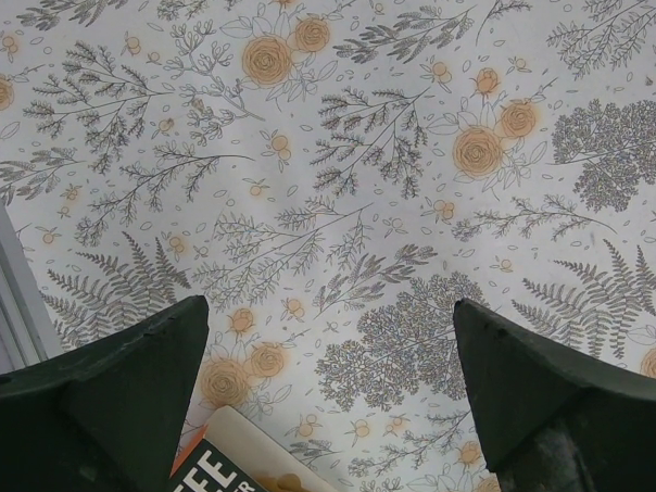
So how far away from us is the surface at (520, 415) in this picture (centimetres)? Just the number.
9.4
what is distance of the floral cloth seen at (327, 305) to the camera
Give it in centimetres. Just the number.
34.6
distance from camera to the surface at (173, 243) (centimetres)? Just the number.
34.7
I wonder if the surface at (224, 28) is further away from the camera than the surface at (38, 417). True or false?
True
Estimate how far from the lens the surface at (99, 63) is. Give it in centimetres. Just the number.
34.0
Camera-to-surface at (350, 325) range (centimetres)? Just the number.
34.6
please estimate depth for the surface at (80, 198)
Give it in centimetres. Just the number.
34.7
